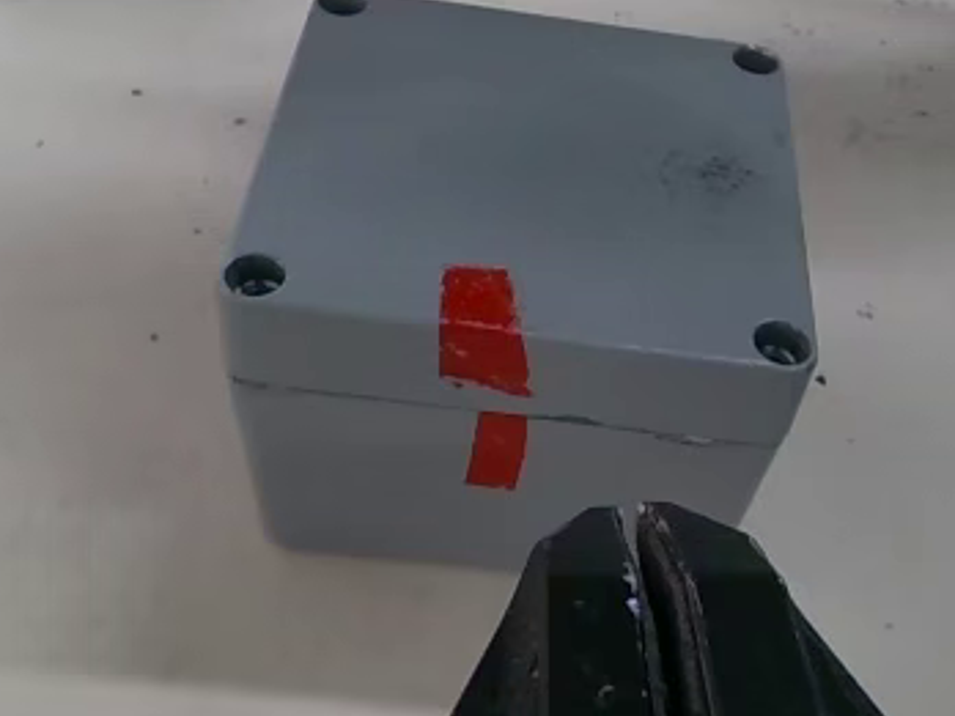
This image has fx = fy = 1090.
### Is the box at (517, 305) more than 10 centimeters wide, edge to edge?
No

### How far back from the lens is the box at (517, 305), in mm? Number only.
136

